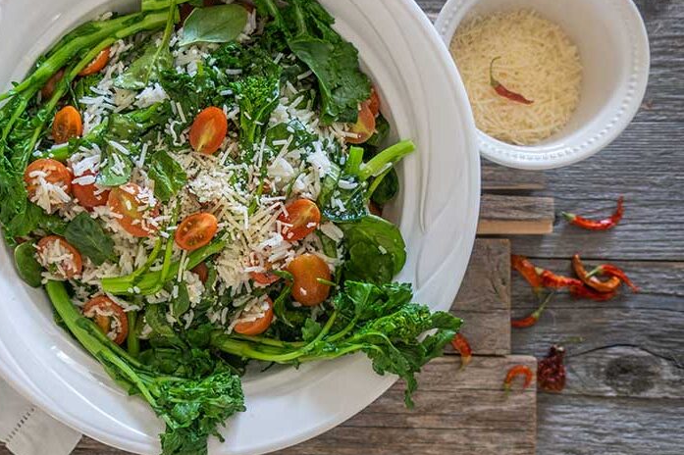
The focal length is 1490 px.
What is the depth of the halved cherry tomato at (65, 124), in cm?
85.7
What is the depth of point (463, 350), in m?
0.960
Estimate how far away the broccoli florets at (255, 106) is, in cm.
84.3
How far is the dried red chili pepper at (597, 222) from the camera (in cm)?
98.4
